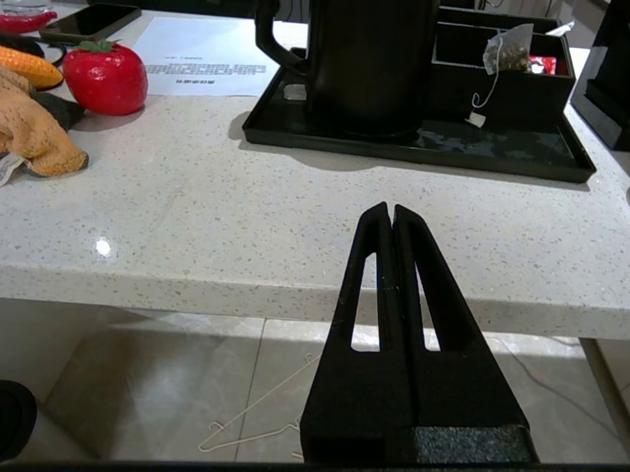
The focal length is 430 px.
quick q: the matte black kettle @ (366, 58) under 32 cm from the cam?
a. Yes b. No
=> b.
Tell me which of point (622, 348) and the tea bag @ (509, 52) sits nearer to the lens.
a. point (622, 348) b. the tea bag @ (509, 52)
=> b.
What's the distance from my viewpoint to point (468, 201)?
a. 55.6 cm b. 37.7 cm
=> b.
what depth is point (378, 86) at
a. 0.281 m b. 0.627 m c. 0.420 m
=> c.
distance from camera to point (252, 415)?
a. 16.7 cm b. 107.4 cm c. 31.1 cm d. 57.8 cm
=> b.
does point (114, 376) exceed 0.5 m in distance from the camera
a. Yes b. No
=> a.
